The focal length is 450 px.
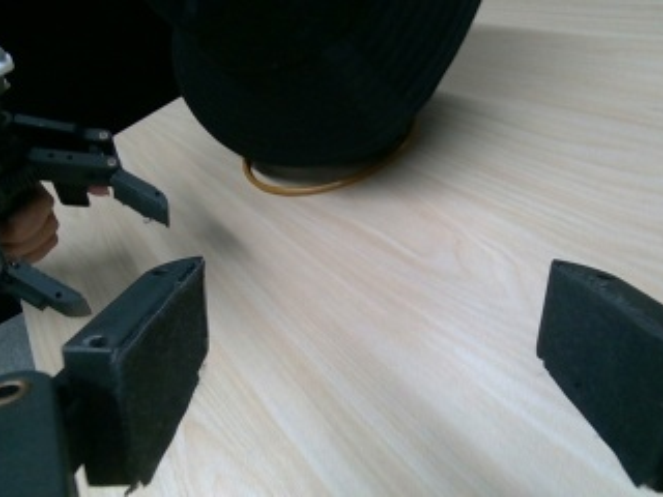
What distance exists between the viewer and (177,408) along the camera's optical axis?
3.19 inches

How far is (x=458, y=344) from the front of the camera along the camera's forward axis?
8.86 inches

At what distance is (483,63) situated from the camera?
1.354 feet

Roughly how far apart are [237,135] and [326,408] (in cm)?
21.7

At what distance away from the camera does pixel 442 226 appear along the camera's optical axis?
0.284 m

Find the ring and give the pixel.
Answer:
(305, 191)

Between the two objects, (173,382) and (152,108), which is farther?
(152,108)

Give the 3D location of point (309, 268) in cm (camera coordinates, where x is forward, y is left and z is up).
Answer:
(29.5, 1.4, -1.3)

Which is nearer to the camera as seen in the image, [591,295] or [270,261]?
[591,295]

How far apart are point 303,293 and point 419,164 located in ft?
0.442

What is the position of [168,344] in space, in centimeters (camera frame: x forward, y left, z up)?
(7.7, 2.8, -1.7)

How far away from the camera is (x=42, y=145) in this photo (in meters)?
0.275

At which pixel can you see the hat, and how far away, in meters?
(326, 71), 0.265 meters

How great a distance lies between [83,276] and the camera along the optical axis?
37.0cm

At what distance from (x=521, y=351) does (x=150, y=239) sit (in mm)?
300

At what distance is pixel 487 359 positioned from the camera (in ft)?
0.706

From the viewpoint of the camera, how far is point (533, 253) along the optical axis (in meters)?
0.249

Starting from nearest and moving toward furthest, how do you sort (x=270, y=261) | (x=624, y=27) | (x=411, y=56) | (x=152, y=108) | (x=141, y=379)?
(x=141, y=379) → (x=411, y=56) → (x=270, y=261) → (x=624, y=27) → (x=152, y=108)

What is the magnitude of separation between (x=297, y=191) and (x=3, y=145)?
0.190 meters
